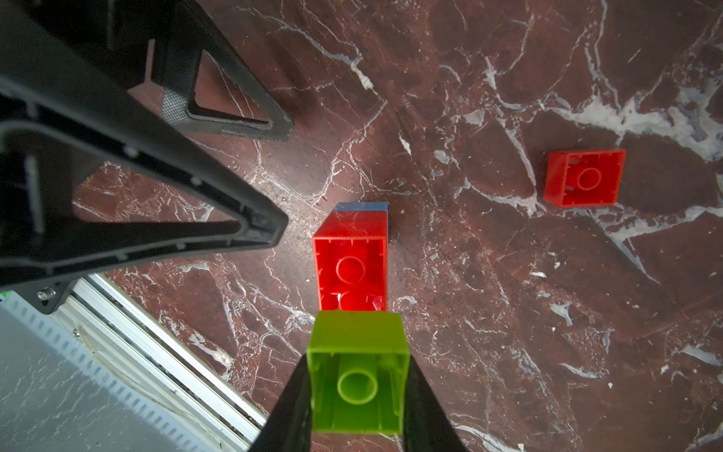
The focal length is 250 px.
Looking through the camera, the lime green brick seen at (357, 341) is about 80 mm away.
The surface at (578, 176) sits 159 mm from the camera.
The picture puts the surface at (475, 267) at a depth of 208 mm.
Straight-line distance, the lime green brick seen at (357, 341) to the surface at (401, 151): 142 mm.
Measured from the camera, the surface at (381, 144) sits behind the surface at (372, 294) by 74 mm.
